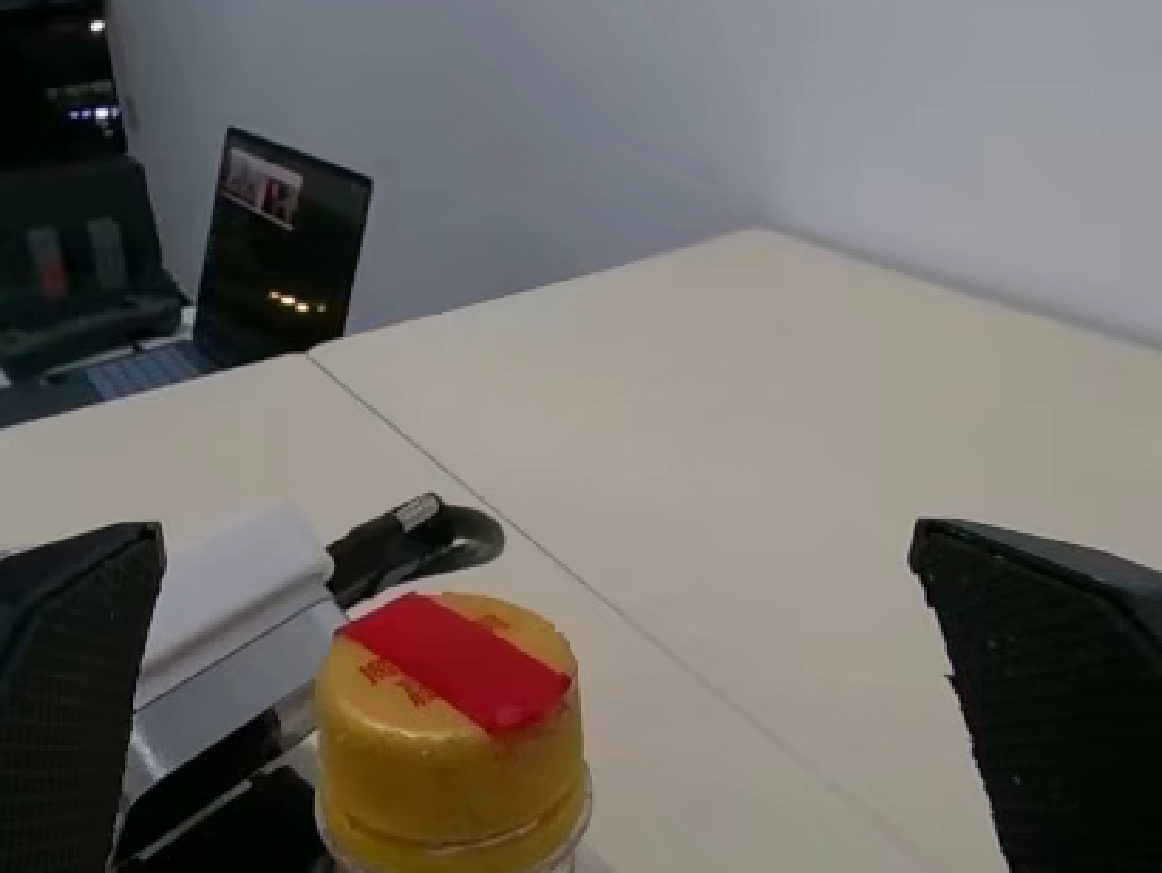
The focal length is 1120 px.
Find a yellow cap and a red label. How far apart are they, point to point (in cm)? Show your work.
Yellow cap: at (437, 803), depth ≈ 10.3 cm
Red label: at (446, 650), depth ≈ 11.3 cm
Difference across the image ≈ 1.2 cm
Depth difference = 11.3 - 10.3 = 1.0 cm
Total distance = sqrt(difference across the image^2 + depth difference^2) = sqrt(1.2^2 + 1.0^2) = 1.6 cm
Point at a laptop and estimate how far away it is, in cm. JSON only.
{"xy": [287, 225], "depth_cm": 87.1}
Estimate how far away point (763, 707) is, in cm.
36.3
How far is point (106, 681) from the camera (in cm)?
8.7
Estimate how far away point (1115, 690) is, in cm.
7.3
